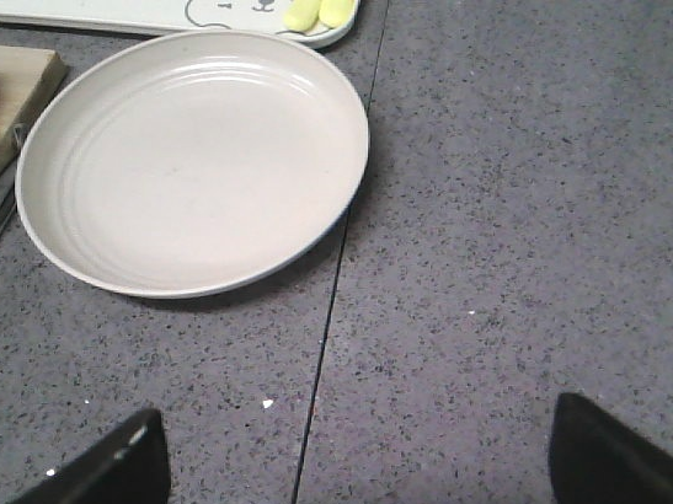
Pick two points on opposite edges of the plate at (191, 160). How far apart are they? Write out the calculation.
Real size ≈ 19.4 cm
Opposite edges: (17, 198), (368, 132)
Size in the image = √((368 − 17)² + (198 − 132)²) = 357 px
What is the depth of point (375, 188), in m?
0.346
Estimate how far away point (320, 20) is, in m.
0.421
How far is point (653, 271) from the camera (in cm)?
30.3
